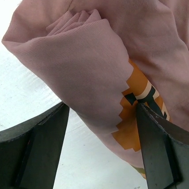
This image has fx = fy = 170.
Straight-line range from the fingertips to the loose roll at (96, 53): 4.7 cm.
